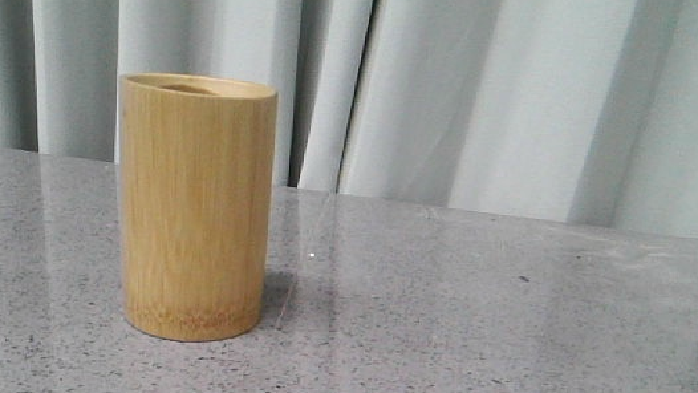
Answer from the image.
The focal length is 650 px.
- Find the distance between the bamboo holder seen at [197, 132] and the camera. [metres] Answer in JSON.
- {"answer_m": 0.302}
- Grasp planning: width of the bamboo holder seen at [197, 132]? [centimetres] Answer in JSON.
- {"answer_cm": 7.5}
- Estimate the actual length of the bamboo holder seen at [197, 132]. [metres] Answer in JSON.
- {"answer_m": 0.148}
